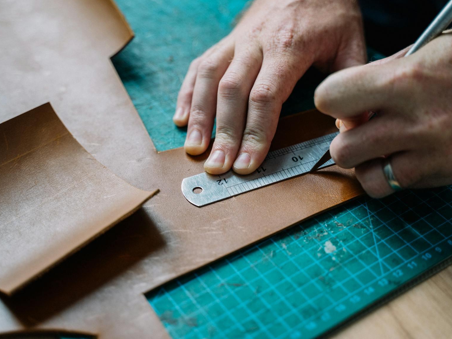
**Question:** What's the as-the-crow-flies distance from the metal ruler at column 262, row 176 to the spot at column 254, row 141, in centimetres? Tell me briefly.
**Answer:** 2.3 cm

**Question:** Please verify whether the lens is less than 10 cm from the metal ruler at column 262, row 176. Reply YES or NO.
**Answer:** NO

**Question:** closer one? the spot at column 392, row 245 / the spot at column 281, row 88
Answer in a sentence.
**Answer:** The spot at column 392, row 245 sits closer.

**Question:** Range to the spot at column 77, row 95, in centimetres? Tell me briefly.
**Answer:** 35.6 cm, roughly.

